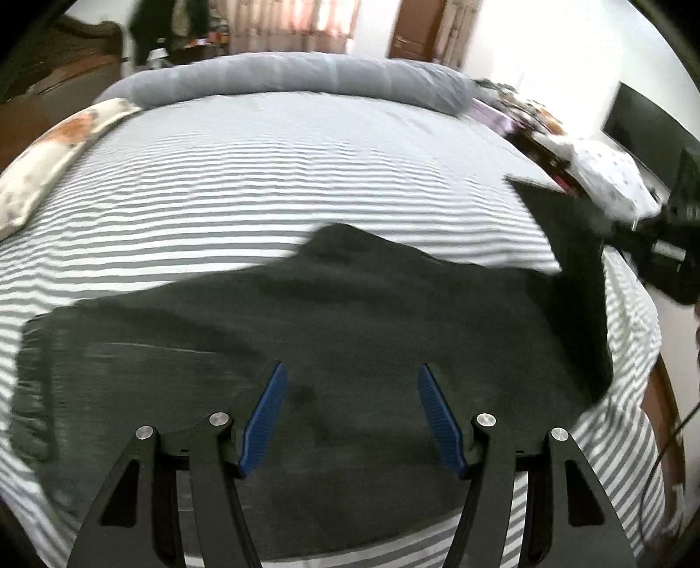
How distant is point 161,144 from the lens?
34.9 centimetres

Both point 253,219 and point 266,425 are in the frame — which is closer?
point 266,425

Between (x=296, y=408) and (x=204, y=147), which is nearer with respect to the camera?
(x=296, y=408)

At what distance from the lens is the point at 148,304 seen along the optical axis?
156mm

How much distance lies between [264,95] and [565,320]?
0.91 meters

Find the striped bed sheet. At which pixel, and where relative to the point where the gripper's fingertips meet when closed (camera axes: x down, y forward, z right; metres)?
(306, 175), offset (-0.190, 0.193, -0.059)

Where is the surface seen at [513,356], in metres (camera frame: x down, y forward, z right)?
(0.056, 0.207, 0.145)

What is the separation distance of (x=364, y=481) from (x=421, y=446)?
0.04m

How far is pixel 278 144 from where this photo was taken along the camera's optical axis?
37.5 centimetres

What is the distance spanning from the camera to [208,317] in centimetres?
16.4

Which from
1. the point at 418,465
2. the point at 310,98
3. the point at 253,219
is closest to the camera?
the point at 418,465

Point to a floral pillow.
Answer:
[51, 147]

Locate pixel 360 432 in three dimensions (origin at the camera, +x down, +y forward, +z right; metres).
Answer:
(0.086, 0.152, 0.005)

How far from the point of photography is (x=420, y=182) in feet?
1.21

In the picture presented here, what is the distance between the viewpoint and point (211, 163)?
1.029ft

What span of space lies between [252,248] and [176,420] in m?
0.16

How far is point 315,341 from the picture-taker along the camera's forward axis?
0.590 feet

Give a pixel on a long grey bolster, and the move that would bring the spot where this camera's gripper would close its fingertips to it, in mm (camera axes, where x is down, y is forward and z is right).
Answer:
(297, 79), offset (-735, 526, -178)

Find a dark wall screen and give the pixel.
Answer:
(643, 122)

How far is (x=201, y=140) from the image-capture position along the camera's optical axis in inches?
14.35

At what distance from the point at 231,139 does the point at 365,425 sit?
46.4cm
